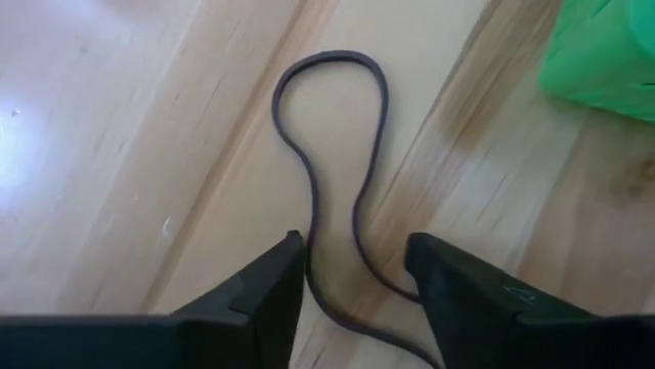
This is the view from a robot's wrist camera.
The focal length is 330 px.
Prompt: Estimate the vertical offset, in the gripper frame, from the end-effector axis to the green basket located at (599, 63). Tell me briefly.
Response: Around 5.6 centimetres up, I think.

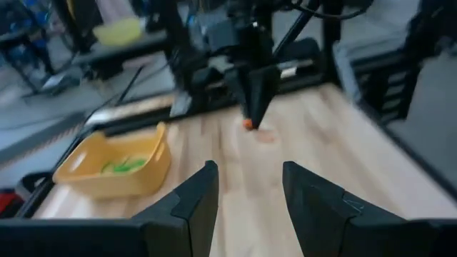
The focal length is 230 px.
Prompt: Estimate the vertical offset, in the gripper frame, from the end-effector axis to the yellow basket located at (111, 181). Tell me briefly.
Response: Around 17.0 centimetres down, I think.

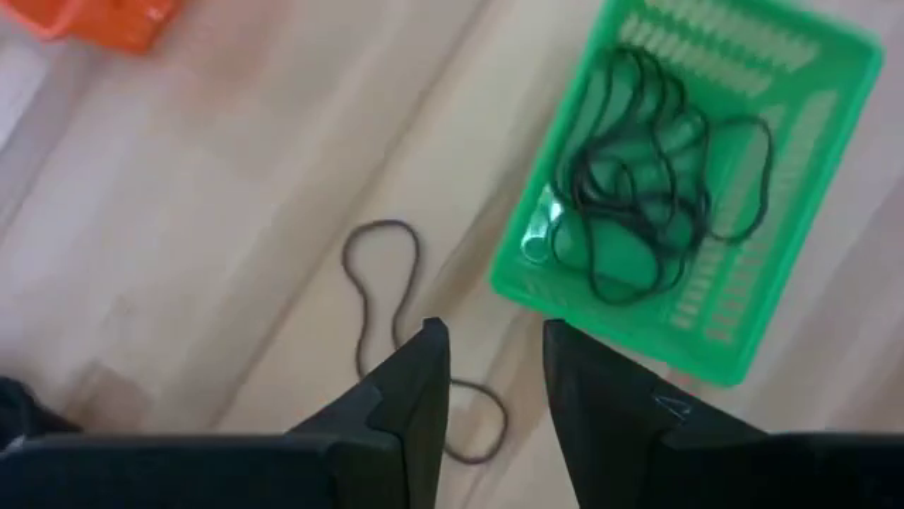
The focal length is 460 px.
Prompt: Estimate the vertical offset, in the gripper frame, from the end-effector axis to the orange basket located at (120, 23). Tell me briefly.
Response: Around 8.5 centimetres up, I think.

